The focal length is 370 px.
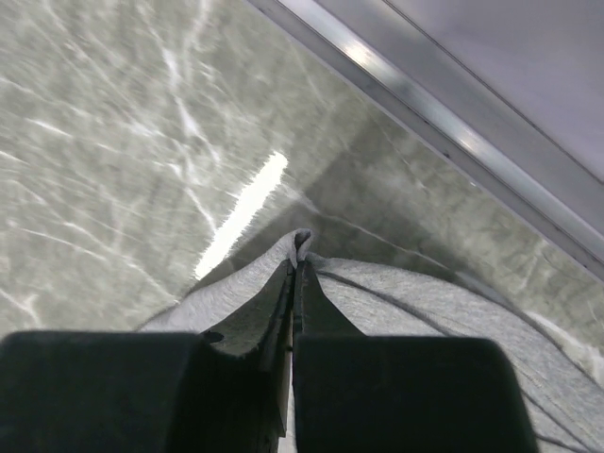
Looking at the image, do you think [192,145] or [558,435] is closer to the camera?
[192,145]

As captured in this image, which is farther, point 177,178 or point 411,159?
point 177,178

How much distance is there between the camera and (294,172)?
0.185 m

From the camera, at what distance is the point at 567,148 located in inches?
7.80

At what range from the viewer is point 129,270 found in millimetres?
232

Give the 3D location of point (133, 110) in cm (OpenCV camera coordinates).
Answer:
(-8.9, -5.7, 18.6)

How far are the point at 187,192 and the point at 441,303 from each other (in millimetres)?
150

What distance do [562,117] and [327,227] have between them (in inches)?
5.28

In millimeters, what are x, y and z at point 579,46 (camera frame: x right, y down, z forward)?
(119, -78, 161)

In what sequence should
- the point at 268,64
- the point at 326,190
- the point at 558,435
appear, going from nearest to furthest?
the point at 268,64 → the point at 326,190 → the point at 558,435

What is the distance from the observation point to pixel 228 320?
0.089 m

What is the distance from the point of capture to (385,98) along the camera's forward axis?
0.166 meters

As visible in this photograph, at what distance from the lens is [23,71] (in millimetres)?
187

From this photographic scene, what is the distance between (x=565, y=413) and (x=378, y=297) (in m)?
0.131

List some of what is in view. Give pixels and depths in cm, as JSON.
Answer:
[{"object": "pinched grey t-shirt", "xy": [415, 306], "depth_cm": 20.5}]

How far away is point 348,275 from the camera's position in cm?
20.1

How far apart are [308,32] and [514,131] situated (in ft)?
0.382

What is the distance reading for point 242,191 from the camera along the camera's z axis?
195mm
